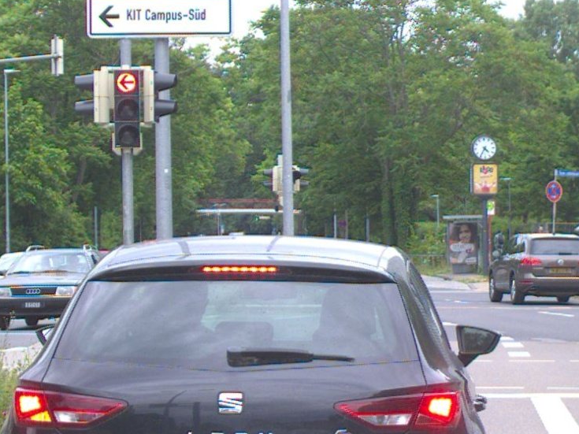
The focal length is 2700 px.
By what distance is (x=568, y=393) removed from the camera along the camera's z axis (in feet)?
77.1

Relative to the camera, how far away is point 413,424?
28.3 ft

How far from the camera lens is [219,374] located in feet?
28.4

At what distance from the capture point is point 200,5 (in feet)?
106
